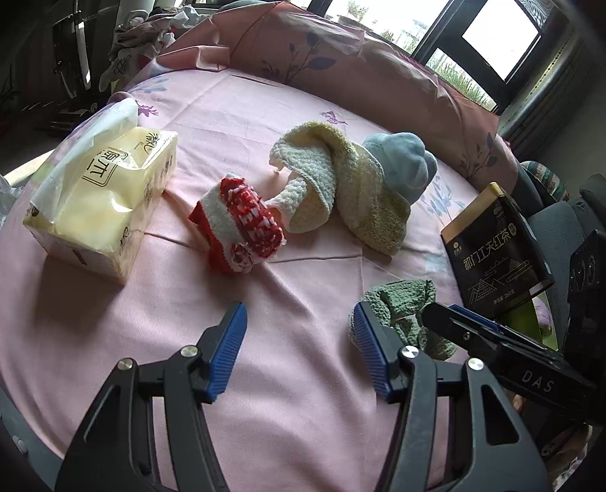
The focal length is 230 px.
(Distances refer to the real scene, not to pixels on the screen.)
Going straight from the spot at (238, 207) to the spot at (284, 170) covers 0.124 m.
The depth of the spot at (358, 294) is 0.198 m.
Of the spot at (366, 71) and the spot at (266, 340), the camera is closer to the spot at (266, 340).
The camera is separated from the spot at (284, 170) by 0.252 m.
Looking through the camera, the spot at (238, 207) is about 0.145 m away.
